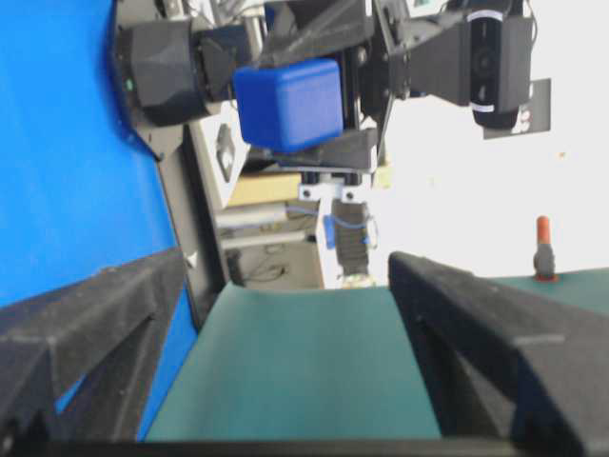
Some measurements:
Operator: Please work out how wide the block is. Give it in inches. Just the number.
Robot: 2.1
